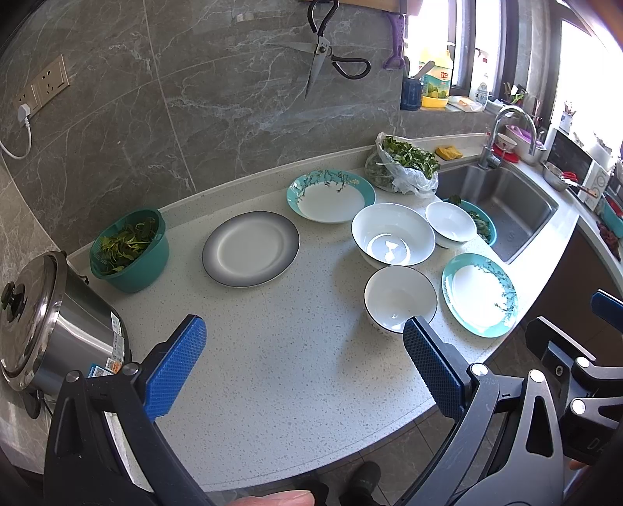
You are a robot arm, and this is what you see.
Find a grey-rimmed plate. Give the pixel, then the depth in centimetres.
x=251, y=250, 47 cm
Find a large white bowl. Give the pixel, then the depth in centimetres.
x=393, y=234, 47 cm
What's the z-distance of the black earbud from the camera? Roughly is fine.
I can't answer that: there isn't a black earbud in the photo.
